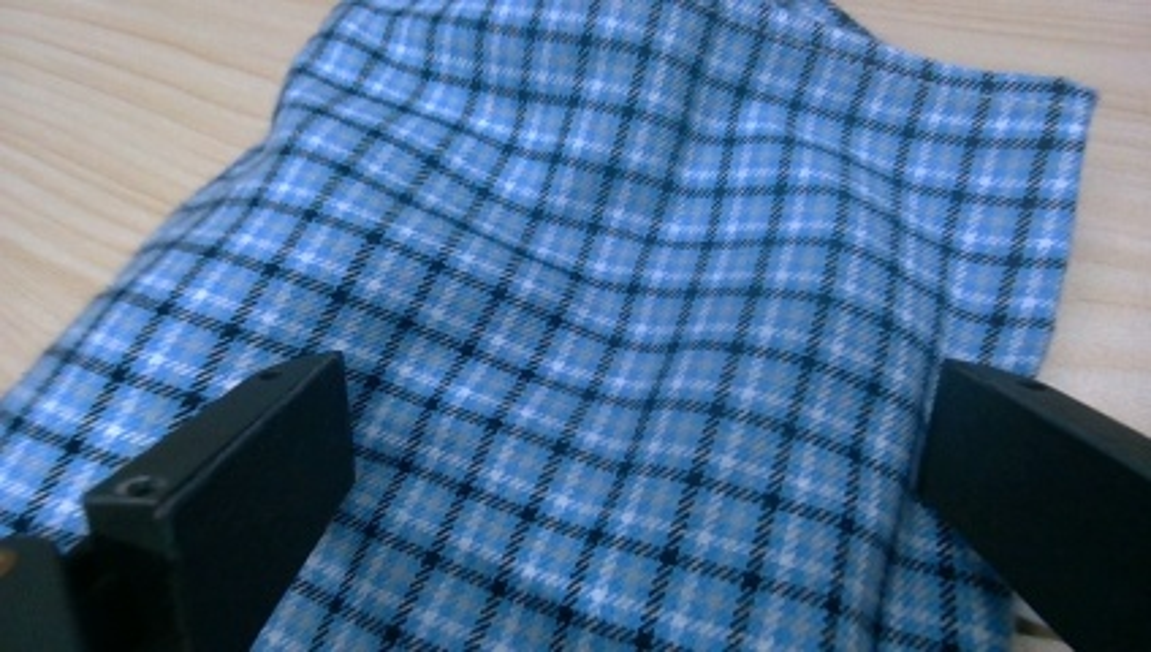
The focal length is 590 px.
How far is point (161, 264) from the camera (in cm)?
9.5
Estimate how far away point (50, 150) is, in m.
0.177
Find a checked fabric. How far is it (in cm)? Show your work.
Location: (639, 338)
Opposite edges: (71, 326), (1051, 326)
Size in pixels = 1051 - 71 = 980 px
True size ≈ 15.4 cm
Distance from the camera = focal length · true size / size in pixels = 590 · 15.4 / 980 = 9.3 cm
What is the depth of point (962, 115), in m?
0.107
